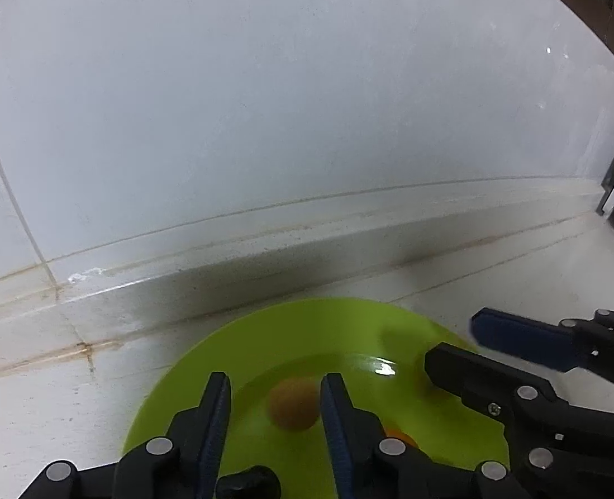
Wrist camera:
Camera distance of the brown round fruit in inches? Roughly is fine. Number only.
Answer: 6
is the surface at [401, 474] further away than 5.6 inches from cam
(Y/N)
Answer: N
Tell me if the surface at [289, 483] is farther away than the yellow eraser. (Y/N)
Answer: Not in view
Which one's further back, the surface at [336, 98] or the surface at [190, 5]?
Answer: surface at [336, 98]
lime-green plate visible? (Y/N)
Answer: Y
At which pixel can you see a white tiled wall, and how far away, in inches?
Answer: [224, 112], 6 inches
